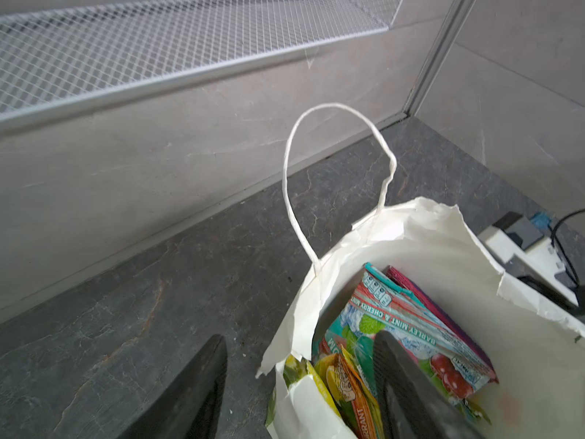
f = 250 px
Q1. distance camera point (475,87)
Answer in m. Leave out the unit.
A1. 0.612

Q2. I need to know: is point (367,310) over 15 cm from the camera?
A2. Yes.

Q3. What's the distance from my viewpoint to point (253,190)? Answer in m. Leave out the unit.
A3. 0.502

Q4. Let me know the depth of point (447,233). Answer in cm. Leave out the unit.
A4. 20.3

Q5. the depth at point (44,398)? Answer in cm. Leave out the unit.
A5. 30.8

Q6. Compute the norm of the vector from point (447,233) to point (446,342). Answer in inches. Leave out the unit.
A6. 3.5

